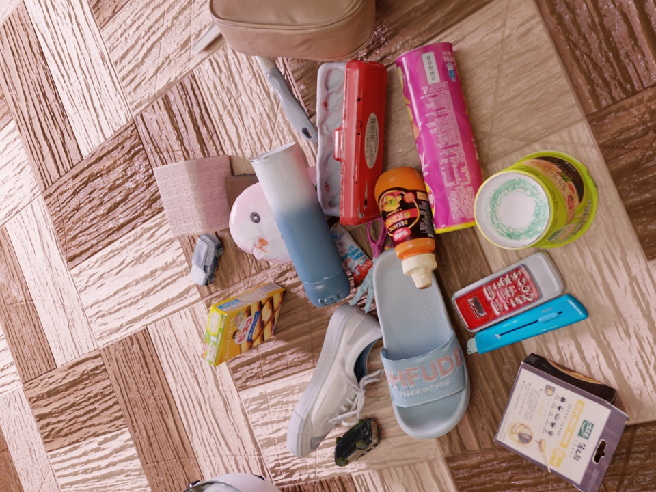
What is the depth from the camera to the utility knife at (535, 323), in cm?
74.7
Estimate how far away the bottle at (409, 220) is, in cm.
76.1
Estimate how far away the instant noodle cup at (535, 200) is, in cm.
66.3
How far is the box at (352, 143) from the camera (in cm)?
79.8
